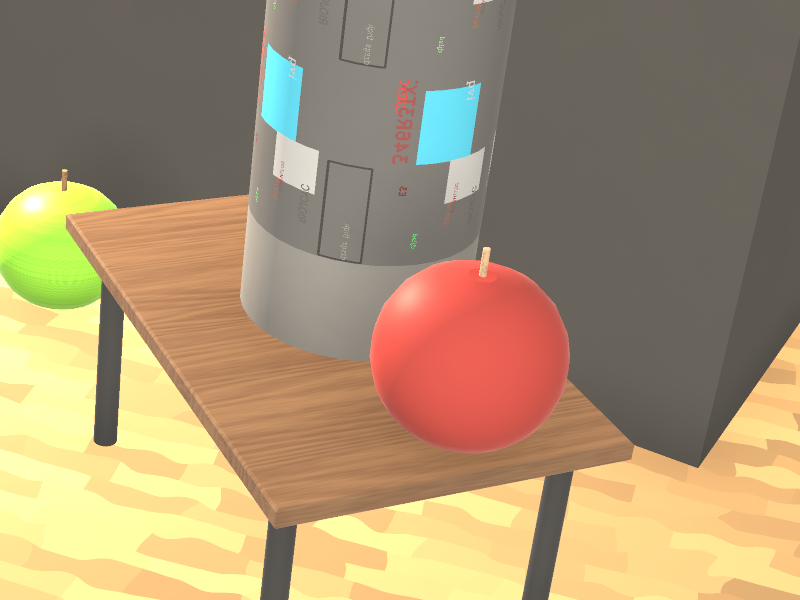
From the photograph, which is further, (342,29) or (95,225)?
(95,225)

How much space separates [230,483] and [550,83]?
0.22m

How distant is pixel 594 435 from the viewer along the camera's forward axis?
0.67 m

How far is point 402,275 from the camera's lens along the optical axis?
0.68m

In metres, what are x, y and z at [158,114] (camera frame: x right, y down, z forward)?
(-0.115, -0.089, 0.902)

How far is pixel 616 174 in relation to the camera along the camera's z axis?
2.638 feet

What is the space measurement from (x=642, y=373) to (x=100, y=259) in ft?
0.82

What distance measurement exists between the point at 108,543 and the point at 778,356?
1.208 ft

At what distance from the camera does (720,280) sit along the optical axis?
80.1 cm

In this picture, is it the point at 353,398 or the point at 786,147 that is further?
the point at 786,147

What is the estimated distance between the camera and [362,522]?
77.6 cm

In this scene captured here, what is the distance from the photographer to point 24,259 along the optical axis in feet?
2.84

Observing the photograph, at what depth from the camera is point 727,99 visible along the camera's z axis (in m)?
0.77

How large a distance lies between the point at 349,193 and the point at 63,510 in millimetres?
195

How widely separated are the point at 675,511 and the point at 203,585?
21.2 cm

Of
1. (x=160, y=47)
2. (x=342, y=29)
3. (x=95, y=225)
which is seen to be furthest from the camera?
(x=160, y=47)

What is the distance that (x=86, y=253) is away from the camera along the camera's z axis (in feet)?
2.46

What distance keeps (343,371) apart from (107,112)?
284 millimetres

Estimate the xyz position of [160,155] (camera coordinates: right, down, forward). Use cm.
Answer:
(-11.5, -7.0, 91.1)

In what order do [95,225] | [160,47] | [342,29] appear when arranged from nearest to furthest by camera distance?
[342,29], [95,225], [160,47]

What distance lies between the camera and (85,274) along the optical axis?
869 millimetres

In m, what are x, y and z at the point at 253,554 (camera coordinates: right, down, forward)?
(-0.058, 0.101, 0.748)
